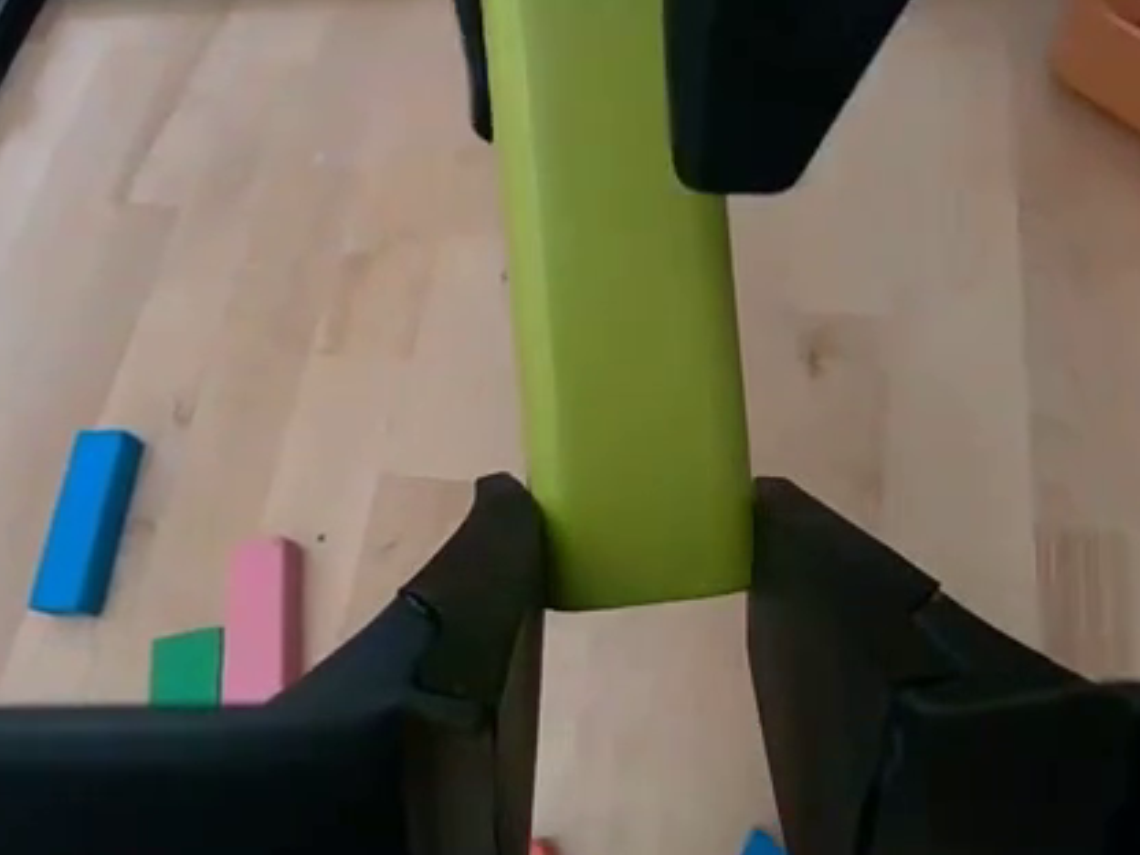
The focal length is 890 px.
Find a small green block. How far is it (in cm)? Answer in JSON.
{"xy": [187, 653], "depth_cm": 32.3}
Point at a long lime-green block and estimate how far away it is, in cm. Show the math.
Position in the image: (620, 253)
Edges: (510, 265), (728, 244)
Size in pixels = sqrt((728 - 510)^2 + (265 - 244)^2) = 219 px
True size ≈ 2.4 cm
Distance from the camera = focal length * true size / size in pixels = 890 * 2.4 / 219 = 9.8 cm
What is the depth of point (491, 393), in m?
0.358
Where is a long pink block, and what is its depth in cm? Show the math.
Position in the image: (261, 650)
Edges: (228, 620), (300, 620)
Size in pixels = 300 - 228 = 72 px
True size ≈ 2.6 cm
Distance from the camera = focal length * true size / size in pixels = 890 * 2.6 / 72 = 32.1 cm
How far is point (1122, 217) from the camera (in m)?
0.333
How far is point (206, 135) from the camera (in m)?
0.460
